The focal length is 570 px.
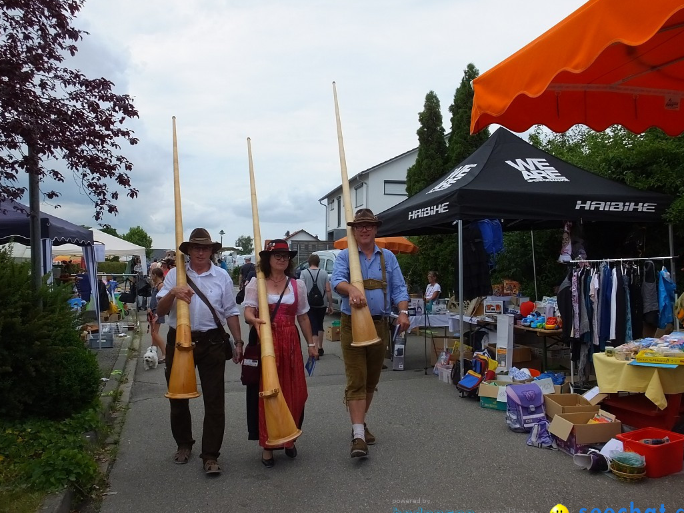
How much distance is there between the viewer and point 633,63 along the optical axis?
373cm

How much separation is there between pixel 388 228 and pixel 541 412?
4.18 metres

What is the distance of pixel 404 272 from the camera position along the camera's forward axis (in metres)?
18.9

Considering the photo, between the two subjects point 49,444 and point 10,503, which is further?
point 49,444

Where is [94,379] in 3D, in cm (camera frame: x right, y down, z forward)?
(-258, 128, 599)

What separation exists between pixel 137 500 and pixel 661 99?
4791 millimetres

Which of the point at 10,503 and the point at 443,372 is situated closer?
the point at 10,503

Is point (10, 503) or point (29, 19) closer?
point (10, 503)

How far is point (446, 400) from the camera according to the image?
689 cm

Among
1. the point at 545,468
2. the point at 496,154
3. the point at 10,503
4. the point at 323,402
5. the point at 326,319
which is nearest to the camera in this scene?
the point at 10,503

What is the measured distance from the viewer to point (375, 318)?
16.5 feet

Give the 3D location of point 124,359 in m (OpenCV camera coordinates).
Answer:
(-4.03, 1.91, 10.66)

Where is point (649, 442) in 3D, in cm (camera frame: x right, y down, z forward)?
(240, 145, 446)

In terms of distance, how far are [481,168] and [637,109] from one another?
368cm

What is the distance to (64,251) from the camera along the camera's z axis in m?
20.1

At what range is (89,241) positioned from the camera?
1176cm

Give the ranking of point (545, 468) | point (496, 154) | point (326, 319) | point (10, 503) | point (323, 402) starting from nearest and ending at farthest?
1. point (10, 503)
2. point (545, 468)
3. point (323, 402)
4. point (496, 154)
5. point (326, 319)

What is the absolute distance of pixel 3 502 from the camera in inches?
149

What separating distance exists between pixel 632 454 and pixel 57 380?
5101 mm

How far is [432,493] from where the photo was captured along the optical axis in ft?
13.3

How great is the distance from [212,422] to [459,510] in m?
1.99

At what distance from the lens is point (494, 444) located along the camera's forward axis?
5193 mm

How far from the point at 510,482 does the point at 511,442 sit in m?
1.05
